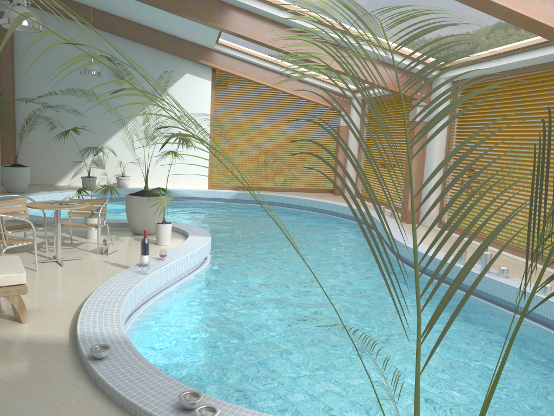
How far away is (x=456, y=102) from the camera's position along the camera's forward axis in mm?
1241

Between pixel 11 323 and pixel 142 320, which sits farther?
pixel 142 320

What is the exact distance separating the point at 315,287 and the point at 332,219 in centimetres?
594

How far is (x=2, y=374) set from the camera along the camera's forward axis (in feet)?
10.5

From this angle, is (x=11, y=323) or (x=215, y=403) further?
(x=11, y=323)

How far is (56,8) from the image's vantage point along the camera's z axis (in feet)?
42.5

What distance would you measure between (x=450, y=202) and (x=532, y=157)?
7713 millimetres

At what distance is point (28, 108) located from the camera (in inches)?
530

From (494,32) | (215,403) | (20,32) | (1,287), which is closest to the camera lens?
(215,403)

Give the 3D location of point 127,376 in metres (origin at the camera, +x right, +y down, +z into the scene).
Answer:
(-0.96, 1.09, 3.10)

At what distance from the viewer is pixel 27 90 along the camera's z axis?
13.4 metres

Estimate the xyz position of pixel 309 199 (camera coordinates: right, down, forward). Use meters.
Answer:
(0.91, -0.25, 13.27)

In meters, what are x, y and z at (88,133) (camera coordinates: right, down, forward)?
(-5.44, -2.15, 13.87)

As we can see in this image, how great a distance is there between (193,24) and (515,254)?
343 inches

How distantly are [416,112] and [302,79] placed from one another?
5.15m

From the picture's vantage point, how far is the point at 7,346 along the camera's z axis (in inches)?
142

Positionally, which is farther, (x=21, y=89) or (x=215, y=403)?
(x=21, y=89)

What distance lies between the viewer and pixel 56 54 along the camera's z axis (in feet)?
44.0

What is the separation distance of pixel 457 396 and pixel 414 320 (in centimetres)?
160

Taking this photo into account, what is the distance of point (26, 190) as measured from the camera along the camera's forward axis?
12.4 meters

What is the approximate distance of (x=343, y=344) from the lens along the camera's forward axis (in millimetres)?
4597

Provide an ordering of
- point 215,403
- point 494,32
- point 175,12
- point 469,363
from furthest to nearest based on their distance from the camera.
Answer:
point 494,32, point 175,12, point 469,363, point 215,403

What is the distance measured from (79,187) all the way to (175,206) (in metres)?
3.19
